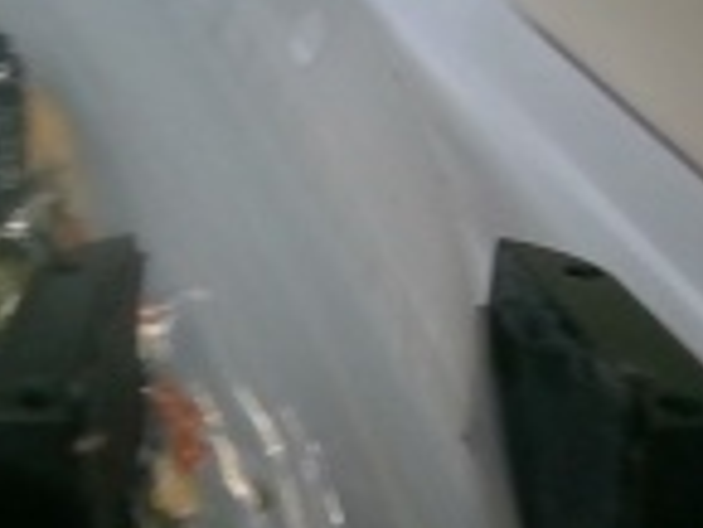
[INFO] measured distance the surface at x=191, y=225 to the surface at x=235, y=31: 1.6 inches
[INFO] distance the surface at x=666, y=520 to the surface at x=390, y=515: 1.5 inches
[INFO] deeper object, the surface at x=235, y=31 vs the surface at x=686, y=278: the surface at x=235, y=31
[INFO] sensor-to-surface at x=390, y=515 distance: 4.3 inches
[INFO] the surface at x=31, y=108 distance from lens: 6.9 inches
